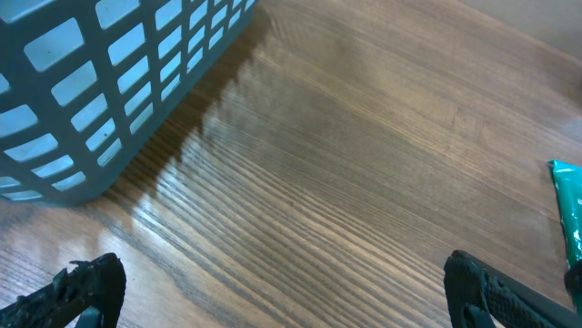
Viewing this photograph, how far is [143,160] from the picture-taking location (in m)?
0.26

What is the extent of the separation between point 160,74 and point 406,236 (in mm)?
252

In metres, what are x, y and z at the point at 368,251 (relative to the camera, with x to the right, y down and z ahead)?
(0.067, 0.076, 0.257)

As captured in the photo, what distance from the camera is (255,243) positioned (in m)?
0.24

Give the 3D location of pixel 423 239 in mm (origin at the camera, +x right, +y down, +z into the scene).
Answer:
(122, 69, 275)

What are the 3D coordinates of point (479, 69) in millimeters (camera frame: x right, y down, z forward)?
(280, -142, 437)

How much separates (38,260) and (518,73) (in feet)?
2.04

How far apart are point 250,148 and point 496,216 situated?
0.26 metres

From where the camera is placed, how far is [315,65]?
363 millimetres

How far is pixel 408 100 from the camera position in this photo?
1.206 ft

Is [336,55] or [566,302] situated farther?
[336,55]

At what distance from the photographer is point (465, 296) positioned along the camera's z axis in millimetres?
83

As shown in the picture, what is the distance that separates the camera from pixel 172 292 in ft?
0.69

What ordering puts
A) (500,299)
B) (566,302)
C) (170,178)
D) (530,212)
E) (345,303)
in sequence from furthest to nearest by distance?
(530,212)
(566,302)
(170,178)
(345,303)
(500,299)

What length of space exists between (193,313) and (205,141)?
14.5 cm

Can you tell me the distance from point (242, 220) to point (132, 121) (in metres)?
0.11

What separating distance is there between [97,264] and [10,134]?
0.294 feet

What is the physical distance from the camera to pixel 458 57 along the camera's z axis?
44.1cm

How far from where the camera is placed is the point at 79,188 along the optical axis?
19.8 cm

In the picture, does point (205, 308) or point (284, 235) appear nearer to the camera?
point (205, 308)

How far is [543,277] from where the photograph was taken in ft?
0.92

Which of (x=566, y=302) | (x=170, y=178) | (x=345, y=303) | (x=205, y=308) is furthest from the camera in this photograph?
(x=566, y=302)

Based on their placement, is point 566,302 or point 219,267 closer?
point 219,267
